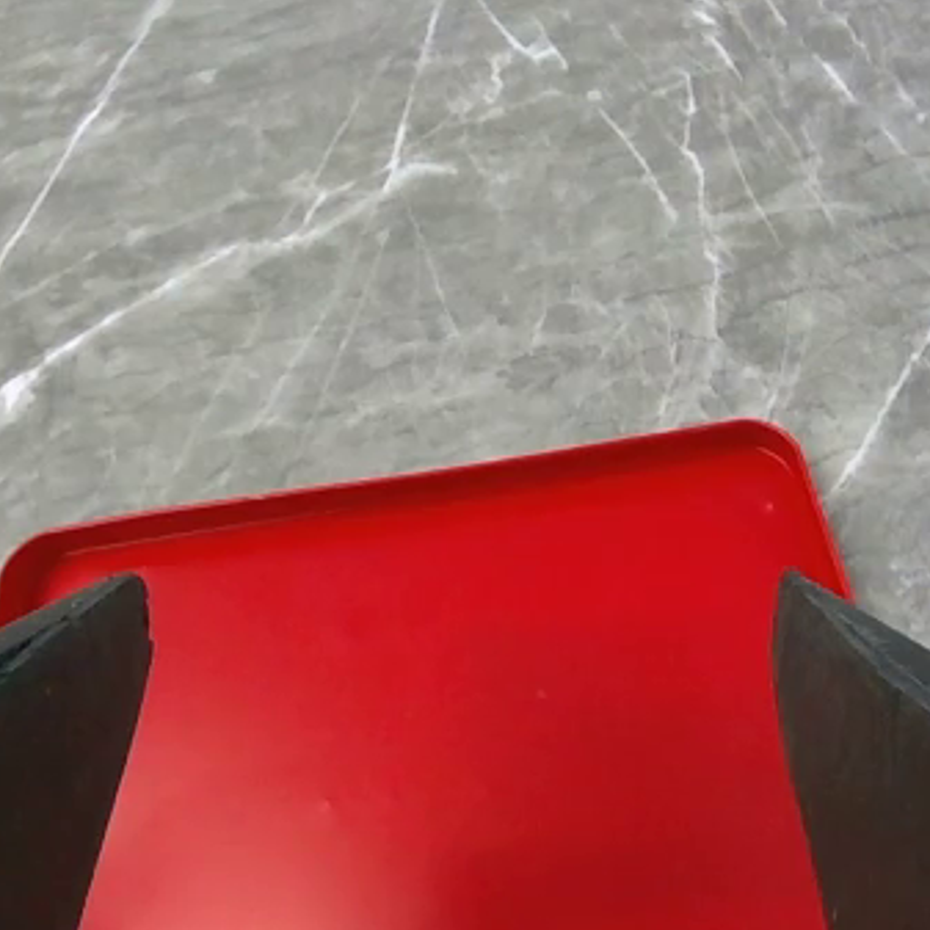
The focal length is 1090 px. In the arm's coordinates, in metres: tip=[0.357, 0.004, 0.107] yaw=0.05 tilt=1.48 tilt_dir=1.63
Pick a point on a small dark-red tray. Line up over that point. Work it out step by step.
Small dark-red tray: at (453, 870)
Where the gripper would land: (524, 817)
Error right in the picture ~ -0.015 m
Error up in the picture ~ -0.010 m
Picture right, in the arm's axes = (cos(yaw), sin(yaw)) = (cos(0.05), sin(0.05)) = (0.999, 0.050)
Picture up, in the arm's axes = (-sin(yaw), cos(yaw)) = (-0.050, 0.999)
Move = error right * picture right + error up * picture up = -0.015 * (0.999, 0.050) + (-0.010) * (-0.050, 0.999) = (-0.014, -0.011) m
New position = tip + move = (0.357, 0.004) + (-0.014, -0.011) = (0.343, -0.007) m
Length of the move = sqrt((-0.014)**2 + (-0.011)**2) = 0.018 m
Lined up already (within 0.02 m)? 0.018 < 0.02, so yes
